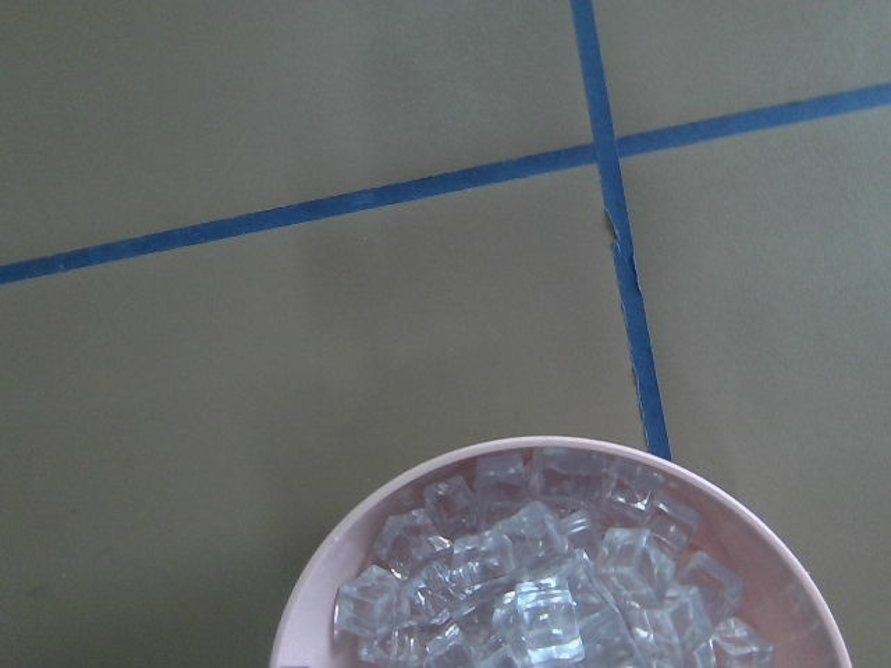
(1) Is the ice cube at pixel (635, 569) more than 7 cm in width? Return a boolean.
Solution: False
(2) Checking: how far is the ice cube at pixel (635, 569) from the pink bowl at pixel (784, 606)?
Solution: 5.3 cm
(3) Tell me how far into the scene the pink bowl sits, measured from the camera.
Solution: 23.4 cm
